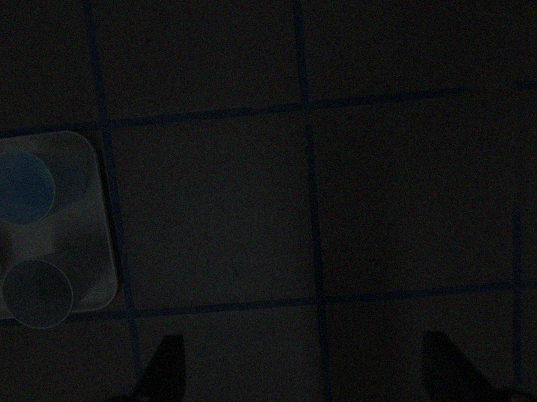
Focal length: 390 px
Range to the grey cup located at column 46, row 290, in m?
Roughly 0.469m
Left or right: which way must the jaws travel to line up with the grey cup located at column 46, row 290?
Left
